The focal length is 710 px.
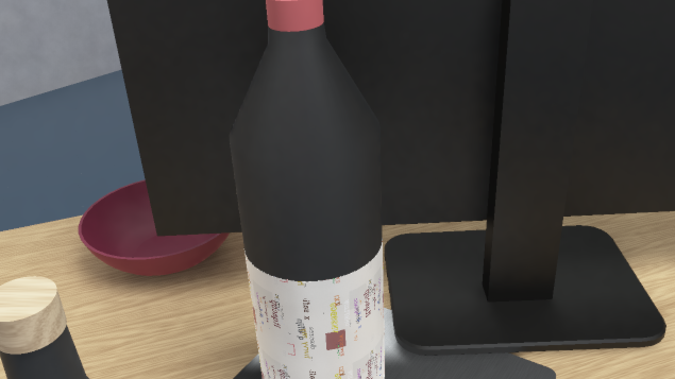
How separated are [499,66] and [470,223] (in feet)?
0.83

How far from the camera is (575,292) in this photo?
2.040 ft

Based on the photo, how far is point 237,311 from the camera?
2.092 feet

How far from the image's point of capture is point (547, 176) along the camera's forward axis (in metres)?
0.56

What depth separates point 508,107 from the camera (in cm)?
52.6

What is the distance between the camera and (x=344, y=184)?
0.39 metres

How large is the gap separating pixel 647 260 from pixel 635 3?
0.27 meters

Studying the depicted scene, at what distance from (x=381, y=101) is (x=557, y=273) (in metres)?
0.24

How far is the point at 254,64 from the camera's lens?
533 millimetres

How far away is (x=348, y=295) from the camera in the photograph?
0.42 m

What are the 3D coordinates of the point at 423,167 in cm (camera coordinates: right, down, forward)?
(7.0, -1.8, 57.9)

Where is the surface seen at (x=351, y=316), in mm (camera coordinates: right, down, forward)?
(8, 78, 434)

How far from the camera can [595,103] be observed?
0.55 metres

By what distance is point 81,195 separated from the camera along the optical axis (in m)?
2.13

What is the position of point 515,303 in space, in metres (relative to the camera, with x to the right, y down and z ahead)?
(0.152, 0.098, 0.613)

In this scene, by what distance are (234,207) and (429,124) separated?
17.6 centimetres
